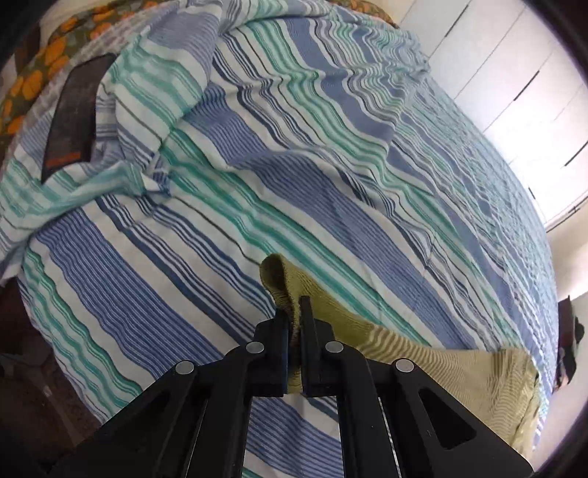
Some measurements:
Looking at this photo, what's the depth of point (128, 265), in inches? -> The range from the camera to point (128, 265) is 5.4 inches.
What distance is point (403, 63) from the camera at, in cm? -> The estimated depth of point (403, 63) from the camera is 48.9 centimetres.
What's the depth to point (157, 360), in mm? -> The range from the camera to point (157, 360) is 118 millimetres.
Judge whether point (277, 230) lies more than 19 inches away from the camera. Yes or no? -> no
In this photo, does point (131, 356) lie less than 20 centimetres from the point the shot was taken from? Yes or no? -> yes
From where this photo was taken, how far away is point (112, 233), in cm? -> Looking through the camera, point (112, 233) is about 13.9 centimetres away.
